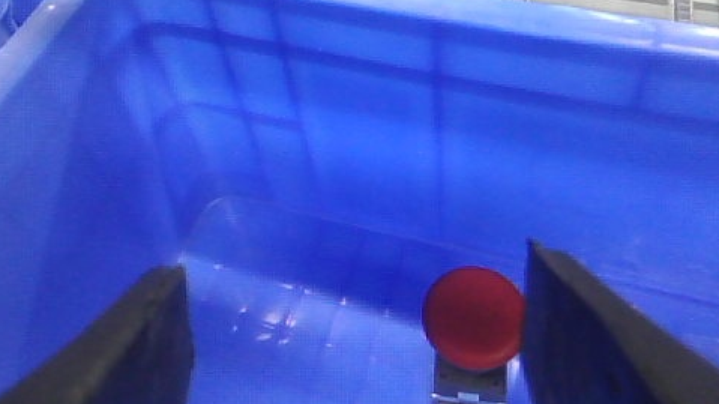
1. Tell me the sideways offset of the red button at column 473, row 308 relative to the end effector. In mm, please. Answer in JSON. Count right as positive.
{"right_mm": 45}
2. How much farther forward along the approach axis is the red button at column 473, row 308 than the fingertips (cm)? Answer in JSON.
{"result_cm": 13.4}
